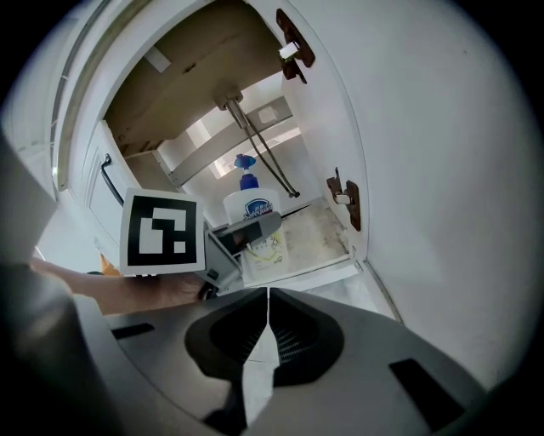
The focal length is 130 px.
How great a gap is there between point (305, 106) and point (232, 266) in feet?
0.816

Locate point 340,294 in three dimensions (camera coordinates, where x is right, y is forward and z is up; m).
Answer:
(0.227, 0.355, -0.235)

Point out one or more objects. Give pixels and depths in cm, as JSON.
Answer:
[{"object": "cabinet floor", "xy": [310, 235], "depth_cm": 31.7}, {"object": "bottle", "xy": [251, 213], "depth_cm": 18.4}]

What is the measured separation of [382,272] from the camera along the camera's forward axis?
0.371 feet

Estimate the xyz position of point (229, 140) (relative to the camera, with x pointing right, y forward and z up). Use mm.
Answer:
(-167, 470, 332)

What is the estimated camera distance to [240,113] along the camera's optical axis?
11.70 inches

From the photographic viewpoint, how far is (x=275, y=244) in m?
0.200

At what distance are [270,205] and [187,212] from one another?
124 millimetres

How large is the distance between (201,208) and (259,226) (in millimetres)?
72

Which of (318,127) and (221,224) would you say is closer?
(318,127)

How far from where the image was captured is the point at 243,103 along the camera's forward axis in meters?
0.393

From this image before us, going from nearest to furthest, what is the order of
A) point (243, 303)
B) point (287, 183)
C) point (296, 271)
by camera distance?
point (243, 303) < point (296, 271) < point (287, 183)

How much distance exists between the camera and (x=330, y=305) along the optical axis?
6.8 centimetres

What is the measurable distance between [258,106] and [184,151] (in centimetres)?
39.0

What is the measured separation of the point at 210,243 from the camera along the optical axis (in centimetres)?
10.4

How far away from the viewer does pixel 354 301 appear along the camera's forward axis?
12.46 inches

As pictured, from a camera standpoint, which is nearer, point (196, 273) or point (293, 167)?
point (196, 273)

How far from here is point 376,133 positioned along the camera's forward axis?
2.21 inches
